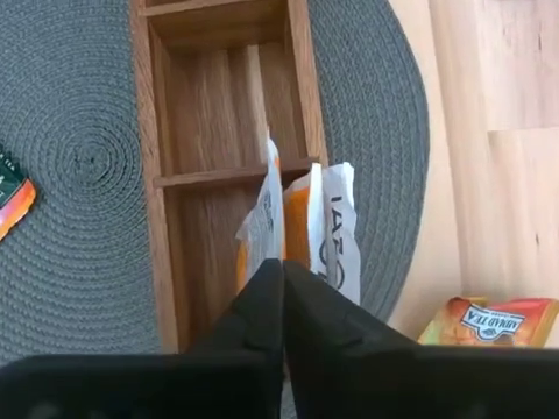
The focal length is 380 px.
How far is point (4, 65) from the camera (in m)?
0.22
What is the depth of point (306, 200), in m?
0.13
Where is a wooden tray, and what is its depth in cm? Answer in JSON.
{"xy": [224, 50], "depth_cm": 20.3}
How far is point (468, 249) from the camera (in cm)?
19.9
